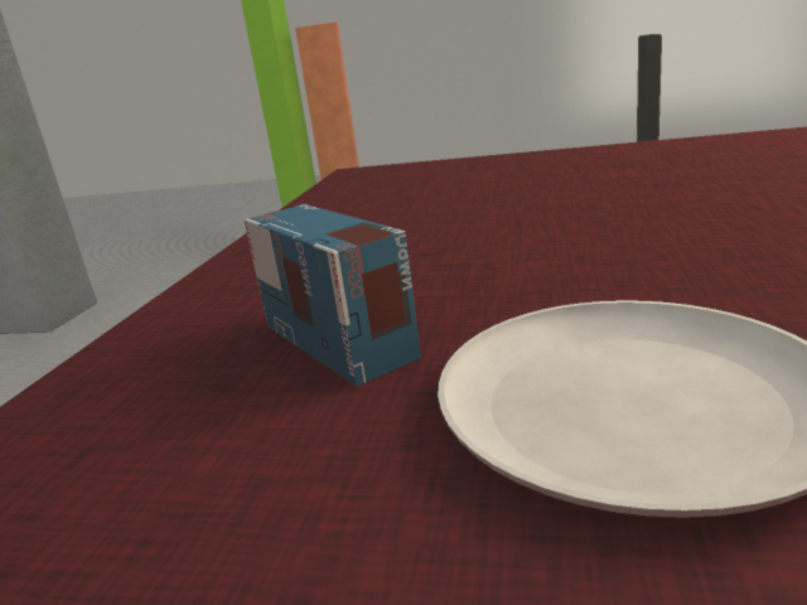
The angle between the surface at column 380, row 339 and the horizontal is 90°.
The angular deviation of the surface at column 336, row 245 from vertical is 89°.
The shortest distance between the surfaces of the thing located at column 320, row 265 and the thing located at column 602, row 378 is 1.2 inches.
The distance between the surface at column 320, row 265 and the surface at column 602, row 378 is 5.9 inches.
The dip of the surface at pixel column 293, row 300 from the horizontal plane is 90°.
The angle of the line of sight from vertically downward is 68°.
